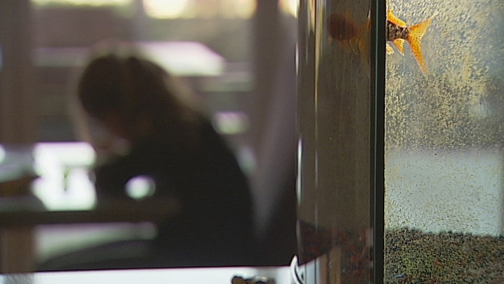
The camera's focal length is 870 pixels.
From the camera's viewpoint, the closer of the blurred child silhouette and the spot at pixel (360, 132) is the spot at pixel (360, 132).
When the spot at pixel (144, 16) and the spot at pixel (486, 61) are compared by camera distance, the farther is the spot at pixel (144, 16).
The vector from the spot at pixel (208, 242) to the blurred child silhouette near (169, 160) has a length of 0.25 meters.
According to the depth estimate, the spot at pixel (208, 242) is 2.36 meters from the camera.
